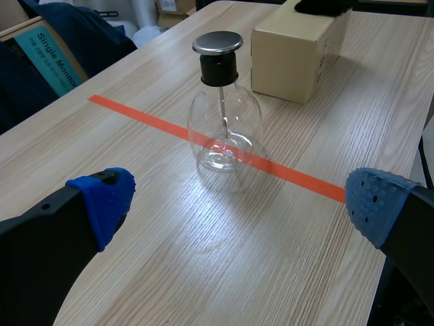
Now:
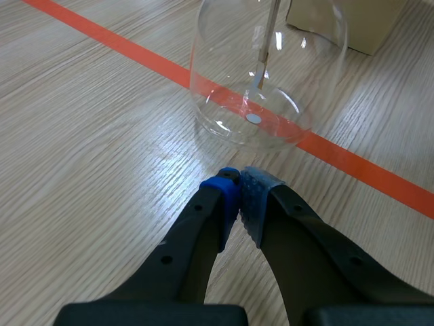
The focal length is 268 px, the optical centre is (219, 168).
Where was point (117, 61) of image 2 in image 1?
[151, 131]
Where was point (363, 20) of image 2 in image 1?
[293, 86]
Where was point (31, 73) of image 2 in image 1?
[106, 145]
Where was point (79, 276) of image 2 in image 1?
[145, 238]
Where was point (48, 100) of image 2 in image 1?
[118, 159]
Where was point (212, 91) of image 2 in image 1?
[204, 142]
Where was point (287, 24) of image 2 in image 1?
[253, 91]
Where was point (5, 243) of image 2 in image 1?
hidden
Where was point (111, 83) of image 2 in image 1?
[149, 145]
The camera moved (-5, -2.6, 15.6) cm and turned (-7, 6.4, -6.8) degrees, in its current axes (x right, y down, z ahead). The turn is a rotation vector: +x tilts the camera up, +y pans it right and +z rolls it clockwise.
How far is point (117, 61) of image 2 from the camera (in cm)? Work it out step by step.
Match in image 1: (151, 131)
Lens distortion: small
With the camera's turn undone = (151, 131) rotated by (7, -6.4, 6.8) degrees = (123, 85)
Disparity in y = 85 - 61 = 24 px
Pixels from centre = 85 - 168 = -83 px
Depth = (focal length × move down - pixels from centre × move ahead) / disparity = (268 × (-2.6) - (-83) × 15.6) / 24 = (-696.8 - (-1294.8)) / 24 = 598 / 24 = 24.9 cm
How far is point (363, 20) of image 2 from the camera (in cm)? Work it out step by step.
Match in image 1: (293, 86)
Lens distortion: small
With the camera's turn undone = (293, 86) rotated by (7, -6.4, 6.8) degrees = (275, 59)
Disparity in x = 275 - 363 = -88 px
Pixels from centre = 275 - 219 = 56 px
Depth = (focal length × move right - pixels from centre × move ahead) / disparity = (268 × (-5) - 56 × 15.6) / (-88) = (-1340 - 873.6) / (-88) = -2213.6 / (-88) = 25.2 cm
